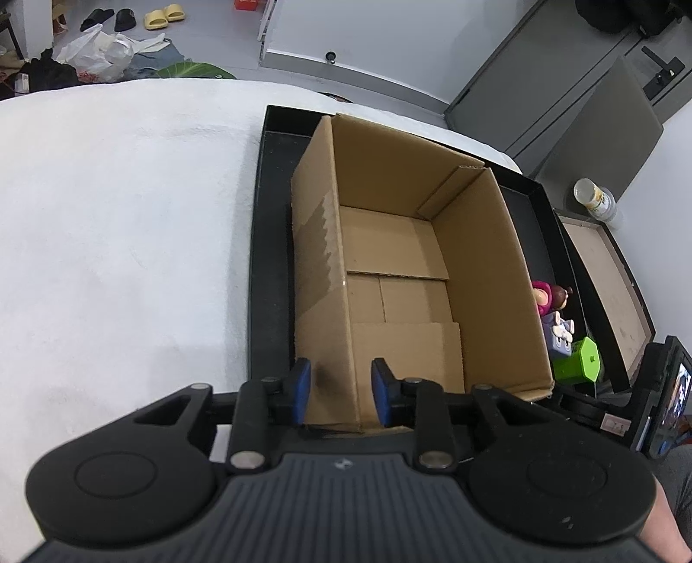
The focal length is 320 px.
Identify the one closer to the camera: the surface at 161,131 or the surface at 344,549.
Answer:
The surface at 344,549.
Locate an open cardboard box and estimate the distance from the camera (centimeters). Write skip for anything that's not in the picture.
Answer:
411,269, 28.7 cm
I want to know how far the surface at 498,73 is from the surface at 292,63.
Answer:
About 89.0 cm.
